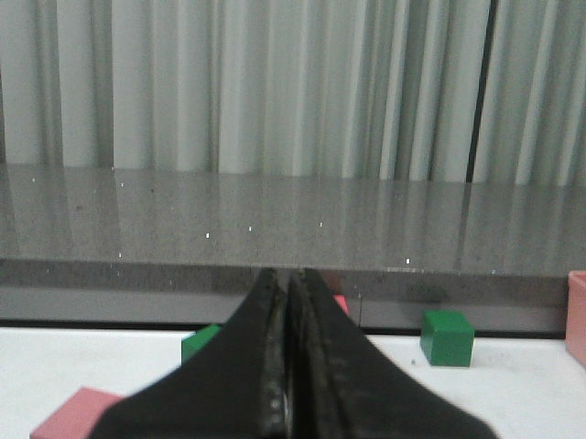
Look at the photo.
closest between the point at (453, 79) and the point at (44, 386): point at (44, 386)
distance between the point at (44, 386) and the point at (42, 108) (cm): 92
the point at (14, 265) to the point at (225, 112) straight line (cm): 69
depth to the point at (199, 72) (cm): 117
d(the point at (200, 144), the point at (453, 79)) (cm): 69
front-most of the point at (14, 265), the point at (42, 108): point at (14, 265)
